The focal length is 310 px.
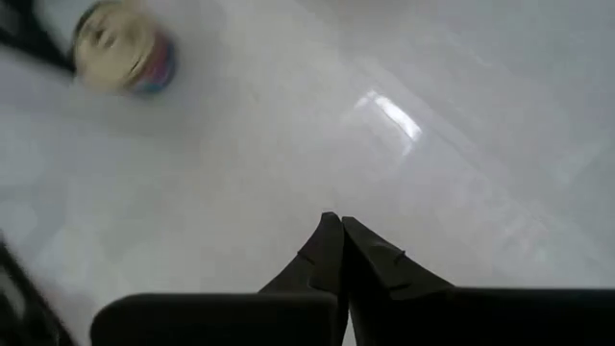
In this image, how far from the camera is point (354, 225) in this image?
97 mm

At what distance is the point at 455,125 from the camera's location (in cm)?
26.4

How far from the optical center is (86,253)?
33.4cm

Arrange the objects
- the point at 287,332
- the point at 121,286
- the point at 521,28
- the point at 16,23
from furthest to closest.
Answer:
1. the point at 121,286
2. the point at 521,28
3. the point at 16,23
4. the point at 287,332

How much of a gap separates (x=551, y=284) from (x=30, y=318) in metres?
0.49

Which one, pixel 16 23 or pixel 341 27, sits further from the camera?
pixel 341 27

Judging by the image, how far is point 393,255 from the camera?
75mm

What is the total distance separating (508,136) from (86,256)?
1.420ft

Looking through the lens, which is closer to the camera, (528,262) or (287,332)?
(287,332)

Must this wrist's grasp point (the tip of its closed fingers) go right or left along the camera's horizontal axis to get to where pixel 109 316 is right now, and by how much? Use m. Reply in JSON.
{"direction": "left", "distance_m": 0.034}

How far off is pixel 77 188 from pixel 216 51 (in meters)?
0.22

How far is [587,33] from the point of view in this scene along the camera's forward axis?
246 mm

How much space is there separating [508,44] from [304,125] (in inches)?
7.35

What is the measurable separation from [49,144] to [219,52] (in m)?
0.23

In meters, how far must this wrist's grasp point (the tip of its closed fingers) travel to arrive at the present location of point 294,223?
0.18

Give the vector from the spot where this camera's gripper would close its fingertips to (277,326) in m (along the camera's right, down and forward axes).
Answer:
(-0.015, -0.001, -0.073)

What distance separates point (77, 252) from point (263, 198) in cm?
22.4

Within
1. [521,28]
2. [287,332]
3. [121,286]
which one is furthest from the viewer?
[121,286]

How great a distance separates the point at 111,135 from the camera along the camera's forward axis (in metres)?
0.34

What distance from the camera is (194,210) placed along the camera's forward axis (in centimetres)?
31.0

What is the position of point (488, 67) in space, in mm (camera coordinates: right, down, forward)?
(149, -90, 261)

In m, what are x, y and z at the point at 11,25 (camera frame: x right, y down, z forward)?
(-0.208, -0.103, 0.214)

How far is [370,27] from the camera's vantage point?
0.931 feet

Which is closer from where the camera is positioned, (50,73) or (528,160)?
(528,160)

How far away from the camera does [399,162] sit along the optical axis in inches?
10.72

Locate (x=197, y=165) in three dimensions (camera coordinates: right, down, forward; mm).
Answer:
(-115, -8, 313)

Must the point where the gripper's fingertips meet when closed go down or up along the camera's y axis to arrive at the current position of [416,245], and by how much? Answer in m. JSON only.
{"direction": "down", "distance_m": 0.042}
